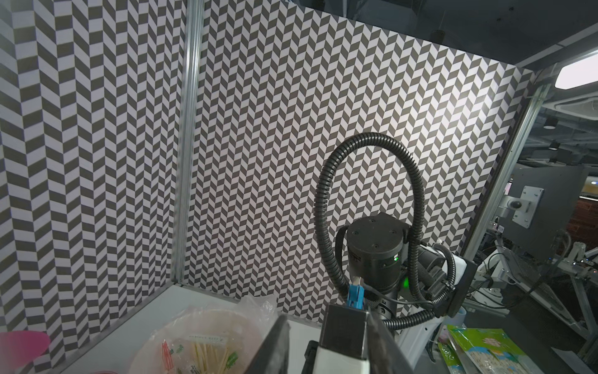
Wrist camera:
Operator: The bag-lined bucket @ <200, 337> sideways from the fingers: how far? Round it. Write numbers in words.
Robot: left: twenty-two centimetres
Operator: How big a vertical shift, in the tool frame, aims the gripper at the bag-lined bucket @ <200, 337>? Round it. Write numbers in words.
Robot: down: thirty centimetres
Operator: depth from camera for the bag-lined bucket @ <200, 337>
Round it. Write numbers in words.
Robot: thirty-nine centimetres
